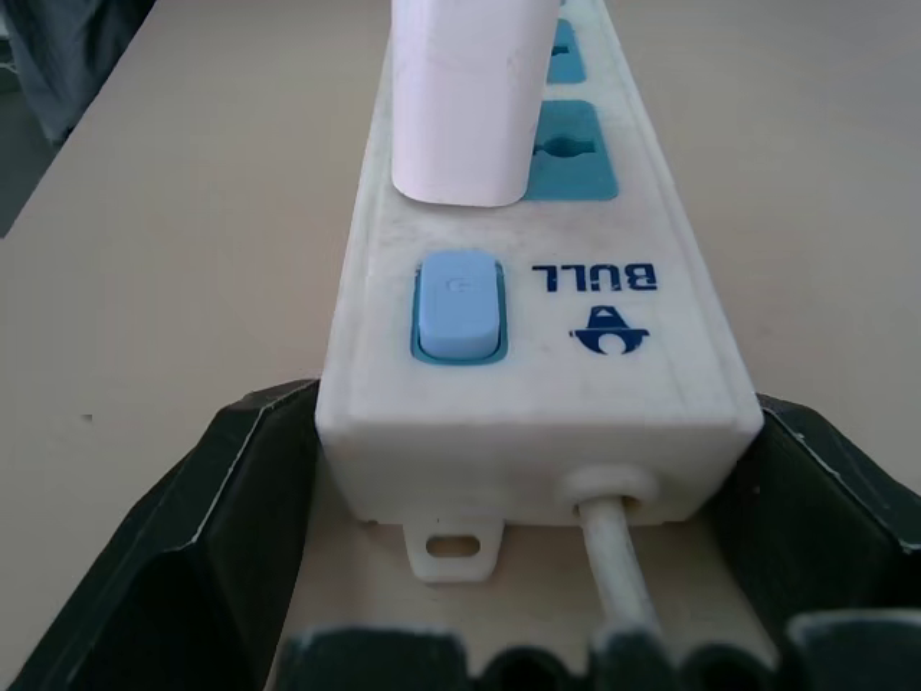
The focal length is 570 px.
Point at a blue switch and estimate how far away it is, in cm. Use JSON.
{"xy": [458, 310], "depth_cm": 7.8}
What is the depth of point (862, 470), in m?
0.066
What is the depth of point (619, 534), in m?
0.074
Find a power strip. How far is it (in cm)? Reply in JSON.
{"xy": [615, 395], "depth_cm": 7.2}
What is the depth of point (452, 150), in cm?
8.9
